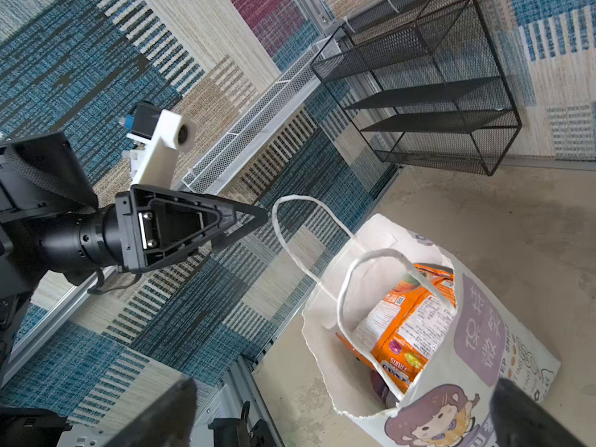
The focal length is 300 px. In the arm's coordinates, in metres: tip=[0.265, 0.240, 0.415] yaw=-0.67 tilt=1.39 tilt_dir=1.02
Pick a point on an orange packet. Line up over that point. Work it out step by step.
Orange packet: at (410, 320)
Going straight down, the gripper lands: below the picture
Gap right in the picture: about -0.043 m
Gap up in the picture: about 0.157 m
Picture right, in the arm's axes = (cos(yaw), sin(yaw)) = (cos(-0.67), sin(-0.67)) = (0.784, -0.621)
Picture up, in the arm's axes = (-sin(yaw), cos(yaw)) = (0.621, 0.784)
Move = gap right * picture right + gap up * picture up = -0.043 * (0.784, -0.621) + 0.157 * (0.621, 0.784) = (0.064, 0.150) m
Goal = tip + move = (0.265, 0.240) + (0.064, 0.150) = (0.329, 0.390) m
Distance to move = sqrt(0.064^2 + 0.150^2) = 0.163 m
Lined up already (within 0.02 m)? 0.163 >= 0.02, so no
